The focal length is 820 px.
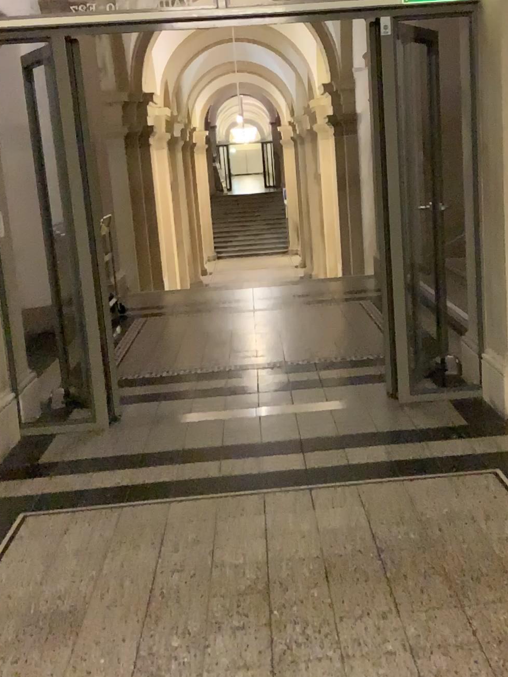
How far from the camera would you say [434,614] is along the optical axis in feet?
8.46

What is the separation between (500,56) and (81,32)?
2.15 metres

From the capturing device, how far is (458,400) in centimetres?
462

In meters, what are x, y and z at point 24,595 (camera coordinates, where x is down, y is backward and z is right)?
(0.88, -2.95, -0.79)

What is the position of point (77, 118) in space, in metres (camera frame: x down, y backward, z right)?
(-1.18, -4.43, -0.94)

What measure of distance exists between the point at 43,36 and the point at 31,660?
121 inches

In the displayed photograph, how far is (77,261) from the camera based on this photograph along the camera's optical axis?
452 centimetres

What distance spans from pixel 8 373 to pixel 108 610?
2365 mm

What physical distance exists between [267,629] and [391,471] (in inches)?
52.4

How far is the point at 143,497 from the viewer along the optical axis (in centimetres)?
369

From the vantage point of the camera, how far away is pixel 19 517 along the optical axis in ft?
11.8

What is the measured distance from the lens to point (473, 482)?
3.53 m

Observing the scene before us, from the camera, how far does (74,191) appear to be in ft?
14.6

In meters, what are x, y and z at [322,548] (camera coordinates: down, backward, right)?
(0.77, -3.08, 0.25)

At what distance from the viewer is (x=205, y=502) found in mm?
3588

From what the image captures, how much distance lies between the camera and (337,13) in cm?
431
